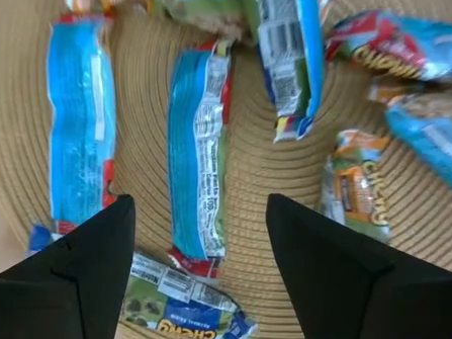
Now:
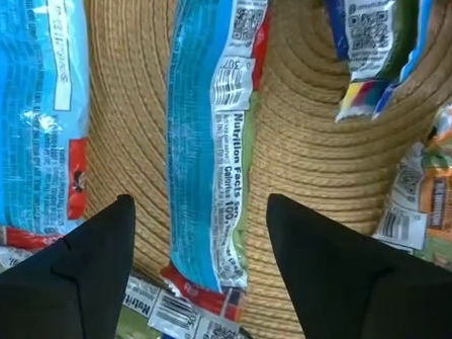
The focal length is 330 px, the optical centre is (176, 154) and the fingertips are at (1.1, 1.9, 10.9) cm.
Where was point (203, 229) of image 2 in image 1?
[193, 217]
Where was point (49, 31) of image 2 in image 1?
[91, 91]
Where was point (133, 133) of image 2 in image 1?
[145, 155]
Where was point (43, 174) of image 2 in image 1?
[86, 183]
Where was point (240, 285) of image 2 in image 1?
[220, 255]
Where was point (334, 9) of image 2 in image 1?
[266, 74]
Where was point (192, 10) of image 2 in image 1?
[181, 76]
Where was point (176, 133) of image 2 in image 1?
[173, 153]
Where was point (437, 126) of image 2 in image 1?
[338, 143]
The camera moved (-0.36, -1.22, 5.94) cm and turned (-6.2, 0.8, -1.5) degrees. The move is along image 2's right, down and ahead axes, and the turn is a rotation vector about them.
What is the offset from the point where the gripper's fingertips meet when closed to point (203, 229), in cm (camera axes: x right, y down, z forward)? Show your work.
Match in image 1: (193, 217)
Lens distortion: small
Without the rotation = (193, 217) rotated by (6.2, -0.8, 1.5) degrees = (187, 181)
Parallax in y = 181 − 229 = -48 px
Pixels from centre = 181 − 154 = 27 px
Depth = (focal length × move down − pixels from centre × move ahead) / parallax = (330 × (-1.22) − 27 × 5.94) / (-48) = (-402.6 − 160.38) / (-48) = -562.98 / (-48) = 11.7 cm
Right of the camera = (x − centre x) × depth / focal length = (203 − 176) × 11.7 / 330 = 1.0 cm
Down from the camera = (y − centre y) × depth / focal length = (229 − 154) × 11.7 / 330 = 2.7 cm
Offset = (right, down, depth) − fingertips = (1.0, 2.7, 11.7) − (1.1, 1.9, 10.9) = (-0.1, 0.8, 0.8) cm
Would closing now pinch that exact spot? maybe
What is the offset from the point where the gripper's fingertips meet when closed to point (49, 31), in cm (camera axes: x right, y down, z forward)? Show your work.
Match in image 1: (91, 91)
Lens distortion: small
Without the rotation = (91, 91) rotated by (6.2, -0.8, 1.5) degrees = (86, 50)
Parallax in x = 86 − 49 = 37 px
Pixels from centre = 86 − 176 = -90 px
Depth = (focal length × move right − pixels from centre × move ahead) / parallax = (330 × (-0.36) − (-90) × 5.94) / 37 = (-118.8 − (-534.6)) / 37 = 415.8 / 37 = 11.2 cm
Right of the camera = (x − centre x) × depth / focal length = (49 − 176) × 11.2 / 330 = -4.3 cm
Down from the camera = (y − centre y) × depth / focal length = (31 − 154) × 11.2 / 330 = -4.2 cm
Offset = (right, down, depth) − fingertips = (-4.3, -4.2, 11.2) − (1.1, 1.9, 10.9) = (-5.4, -6.1, 0.3) cm
Would closing now pinch that exact spot? no
